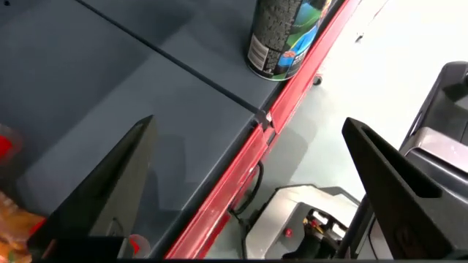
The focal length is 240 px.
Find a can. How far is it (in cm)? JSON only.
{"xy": [287, 18], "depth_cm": 19.9}
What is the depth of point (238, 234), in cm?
103.1
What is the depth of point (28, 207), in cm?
19.9
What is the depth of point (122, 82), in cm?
25.6
